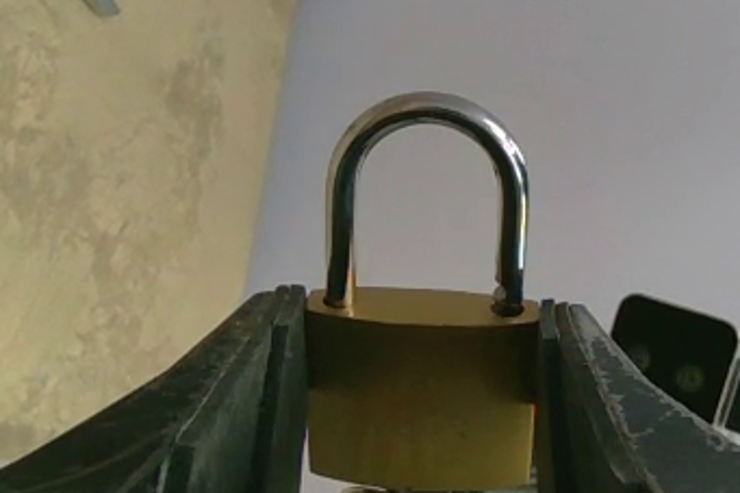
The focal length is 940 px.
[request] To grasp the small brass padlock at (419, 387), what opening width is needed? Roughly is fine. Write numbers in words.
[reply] Three centimetres.
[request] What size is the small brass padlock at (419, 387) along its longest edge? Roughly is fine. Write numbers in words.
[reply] Six centimetres.
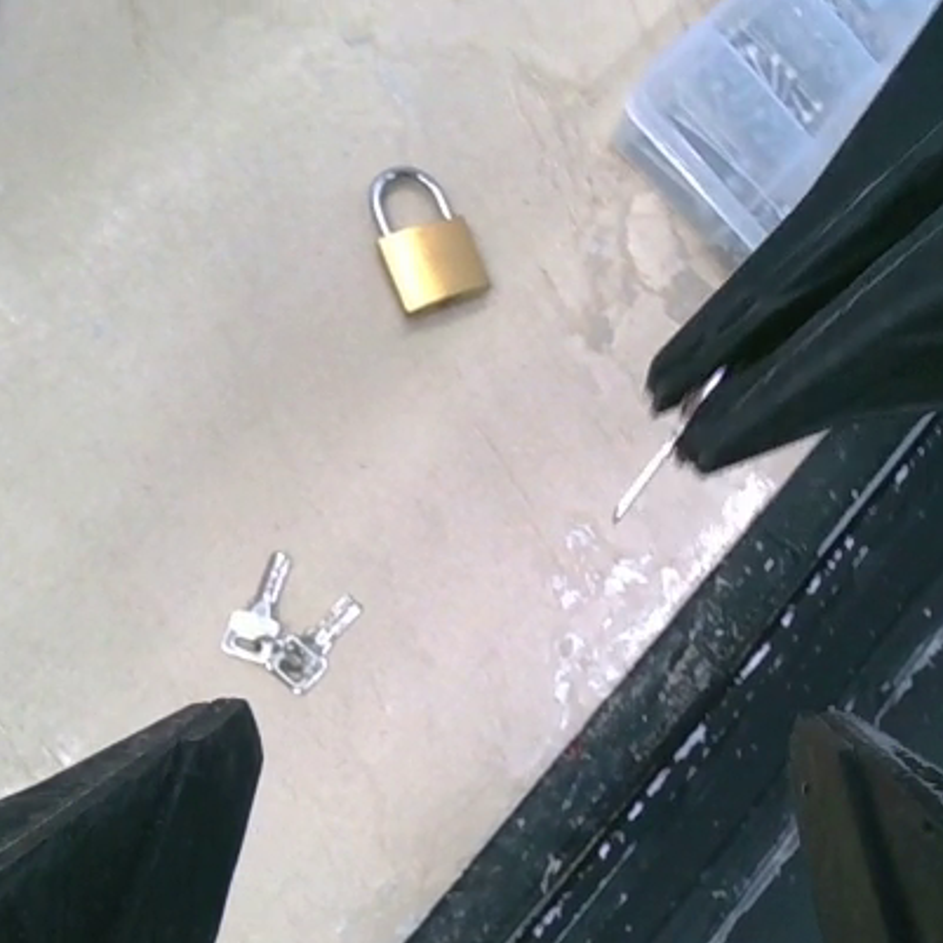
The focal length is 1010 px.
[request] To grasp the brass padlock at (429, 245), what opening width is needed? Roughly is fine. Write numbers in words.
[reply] Four centimetres.
